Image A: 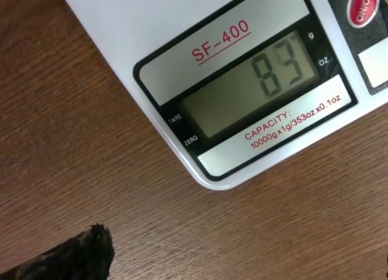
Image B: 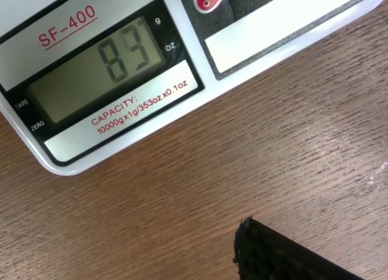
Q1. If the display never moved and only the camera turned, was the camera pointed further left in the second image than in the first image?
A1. no

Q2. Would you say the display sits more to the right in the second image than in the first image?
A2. no

